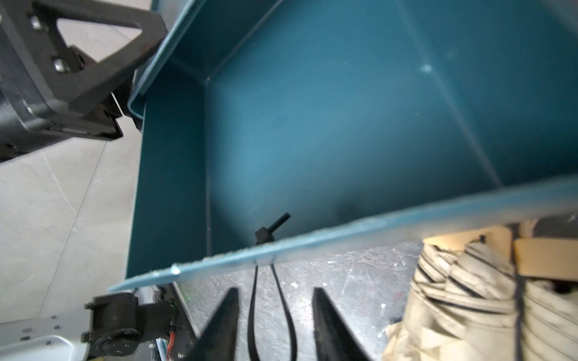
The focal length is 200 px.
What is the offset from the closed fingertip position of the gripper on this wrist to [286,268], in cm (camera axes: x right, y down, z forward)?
(1.1, 6.6, 19.5)

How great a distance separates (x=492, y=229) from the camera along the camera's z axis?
5.71 inches

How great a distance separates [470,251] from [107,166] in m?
0.722

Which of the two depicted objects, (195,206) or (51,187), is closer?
(195,206)

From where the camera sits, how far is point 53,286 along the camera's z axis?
1.765 feet

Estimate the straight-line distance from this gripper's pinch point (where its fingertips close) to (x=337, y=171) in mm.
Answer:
67

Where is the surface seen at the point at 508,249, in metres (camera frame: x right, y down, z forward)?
(0.161, 0.044, 0.141)

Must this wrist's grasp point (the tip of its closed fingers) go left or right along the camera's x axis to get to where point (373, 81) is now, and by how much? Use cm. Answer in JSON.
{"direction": "right", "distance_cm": 5.1}

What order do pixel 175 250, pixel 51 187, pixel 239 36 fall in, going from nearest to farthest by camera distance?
1. pixel 175 250
2. pixel 239 36
3. pixel 51 187

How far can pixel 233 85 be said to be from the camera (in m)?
0.180

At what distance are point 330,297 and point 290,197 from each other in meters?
0.174

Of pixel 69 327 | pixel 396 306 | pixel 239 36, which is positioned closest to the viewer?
pixel 239 36

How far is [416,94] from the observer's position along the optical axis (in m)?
0.093

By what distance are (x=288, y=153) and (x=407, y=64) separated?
7.7 cm

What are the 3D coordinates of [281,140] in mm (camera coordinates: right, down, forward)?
(2, -26, 142)

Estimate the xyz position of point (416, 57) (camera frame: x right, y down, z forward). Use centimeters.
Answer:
(6.7, -5.6, 9.8)

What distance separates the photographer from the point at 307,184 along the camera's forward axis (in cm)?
12.5

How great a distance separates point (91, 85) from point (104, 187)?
56.9cm

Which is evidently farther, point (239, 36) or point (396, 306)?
point (396, 306)

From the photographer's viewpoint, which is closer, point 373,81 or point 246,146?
point 373,81

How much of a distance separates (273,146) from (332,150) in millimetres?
45

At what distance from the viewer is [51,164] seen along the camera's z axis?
0.470m

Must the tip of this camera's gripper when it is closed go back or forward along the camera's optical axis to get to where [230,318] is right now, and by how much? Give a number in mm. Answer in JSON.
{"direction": "back", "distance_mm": 21}

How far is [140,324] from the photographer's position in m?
0.376

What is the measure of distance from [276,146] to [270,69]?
60 millimetres

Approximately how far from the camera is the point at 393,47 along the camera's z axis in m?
0.106

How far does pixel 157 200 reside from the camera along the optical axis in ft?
0.483
